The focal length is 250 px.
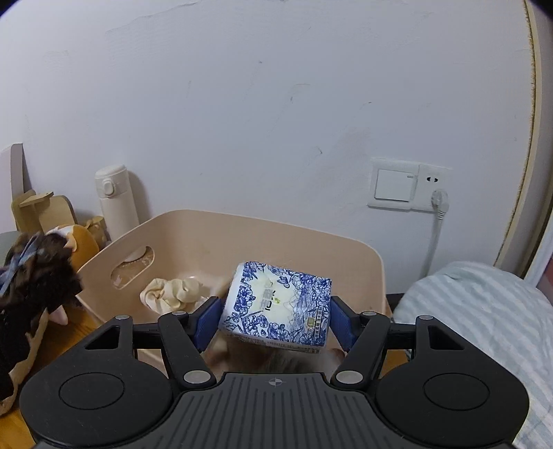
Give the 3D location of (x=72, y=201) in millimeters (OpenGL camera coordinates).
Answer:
(-467, 95, -455)

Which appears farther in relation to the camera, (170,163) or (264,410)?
(170,163)

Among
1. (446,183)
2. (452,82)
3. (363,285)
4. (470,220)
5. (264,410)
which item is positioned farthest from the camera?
(470,220)

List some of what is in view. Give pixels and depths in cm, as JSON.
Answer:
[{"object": "crumpled cream cloth", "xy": [173, 294], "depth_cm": 31.7}, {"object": "beige bin", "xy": [366, 263], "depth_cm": 26.7}, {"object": "white thermos", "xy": [116, 204], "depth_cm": 38.6}, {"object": "striped bed cover", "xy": [484, 311], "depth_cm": 27.9}, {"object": "wall socket", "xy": [404, 185], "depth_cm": 40.8}, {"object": "blue-and-white tissue pack", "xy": [277, 304], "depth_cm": 13.5}]

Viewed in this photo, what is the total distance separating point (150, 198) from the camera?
1.481ft

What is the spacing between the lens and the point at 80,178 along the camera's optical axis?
427 millimetres

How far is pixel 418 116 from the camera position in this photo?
0.35 meters

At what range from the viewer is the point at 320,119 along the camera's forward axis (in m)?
0.37

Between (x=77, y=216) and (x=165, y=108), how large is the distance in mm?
344

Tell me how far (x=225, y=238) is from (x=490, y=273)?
433 millimetres

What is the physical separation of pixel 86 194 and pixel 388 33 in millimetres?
656

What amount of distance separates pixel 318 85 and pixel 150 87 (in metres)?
0.28

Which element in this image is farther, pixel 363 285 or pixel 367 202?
pixel 367 202

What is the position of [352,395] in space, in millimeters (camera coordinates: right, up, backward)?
(18, -35, -50)

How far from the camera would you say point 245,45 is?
31.0cm

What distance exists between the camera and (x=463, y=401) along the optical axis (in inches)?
1.55

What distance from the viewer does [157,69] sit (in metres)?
0.33

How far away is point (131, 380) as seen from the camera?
50 millimetres
